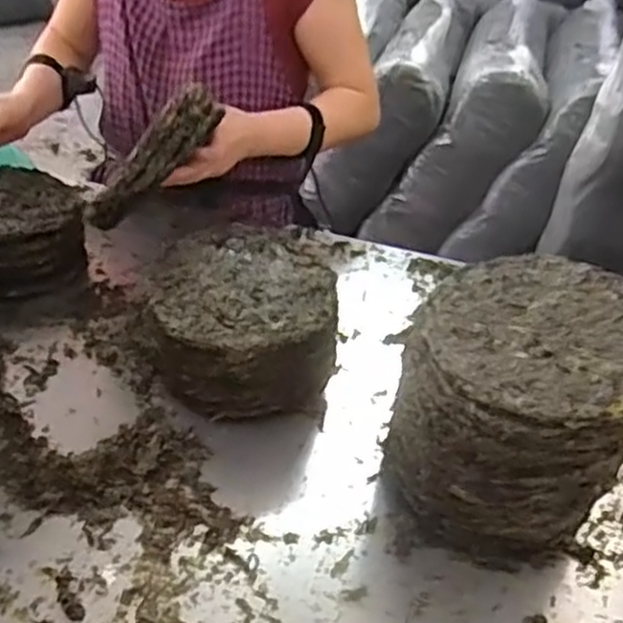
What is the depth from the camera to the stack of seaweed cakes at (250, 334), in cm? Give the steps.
Edges: (139, 319), (338, 317)
Real span across the view ~ 21.5 cm
Span in the image = sqrt((338 - 139)**2 + (319 - 317)**2) = 199 px
Focal length ~ 750 px
Distance = focal length * real span / span in the image = 750 * 21.5 / 199 = 81.0 cm
